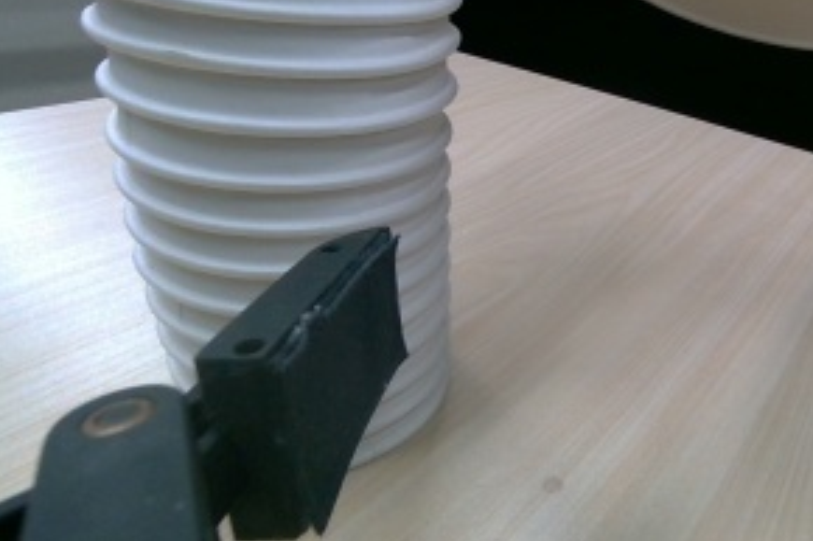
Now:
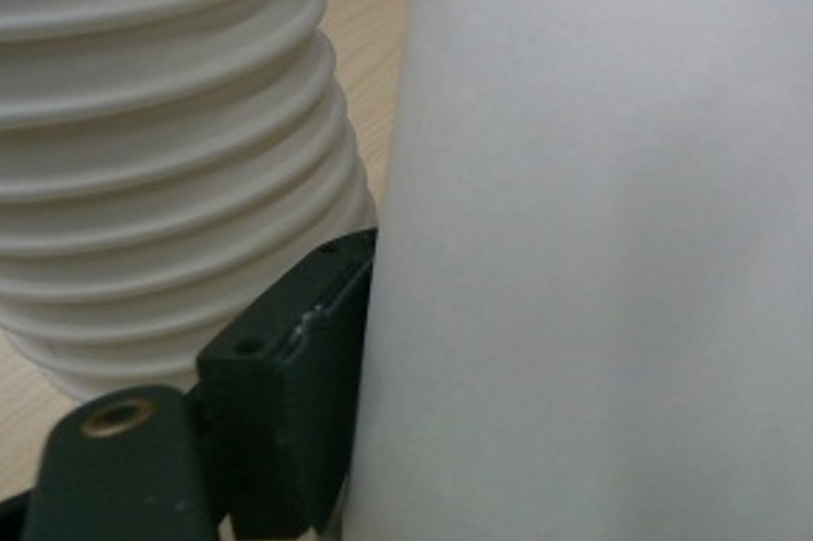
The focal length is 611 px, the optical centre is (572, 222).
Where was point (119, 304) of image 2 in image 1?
[242, 283]
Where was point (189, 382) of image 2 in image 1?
hidden
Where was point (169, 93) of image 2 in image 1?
[335, 128]
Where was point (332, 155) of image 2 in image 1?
[428, 205]
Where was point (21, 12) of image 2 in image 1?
[264, 56]
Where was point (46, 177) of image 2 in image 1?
[232, 172]
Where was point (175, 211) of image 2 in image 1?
[308, 218]
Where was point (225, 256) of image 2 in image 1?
hidden
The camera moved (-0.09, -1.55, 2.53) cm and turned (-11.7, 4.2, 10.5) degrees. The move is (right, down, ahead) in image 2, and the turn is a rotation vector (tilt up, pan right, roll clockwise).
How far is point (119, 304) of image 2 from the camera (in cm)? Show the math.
In image 1: (242, 283)
Lens distortion: small
With the camera's turn undone = (242, 283) rotated by (11.7, -4.2, -10.5) degrees = (191, 224)
Parallax in y = 224 - 304 = -80 px
Pixels from centre = 224 - 222 = 2 px
Depth = (focal length × move down - pixels from centre × move ahead) / parallax = (611 × (-1.55) - 2 × 2.53) / (-80) = (-947.05 - 5.06) / (-80) = -952.11 / (-80) = 11.9 cm
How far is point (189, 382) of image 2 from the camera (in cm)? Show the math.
In image 1: hidden, so can't triangulate
Depth by eye ≈ 13.0 cm
